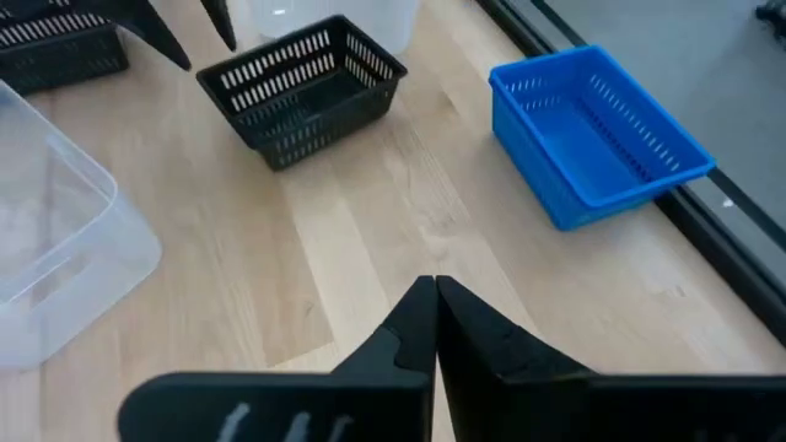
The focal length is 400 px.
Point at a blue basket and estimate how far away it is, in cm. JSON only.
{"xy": [602, 151], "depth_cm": 36.3}
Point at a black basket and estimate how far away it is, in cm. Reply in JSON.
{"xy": [307, 87], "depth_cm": 41.1}
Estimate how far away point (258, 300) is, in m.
0.295
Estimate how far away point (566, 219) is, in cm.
31.2
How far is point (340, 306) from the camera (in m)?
0.293
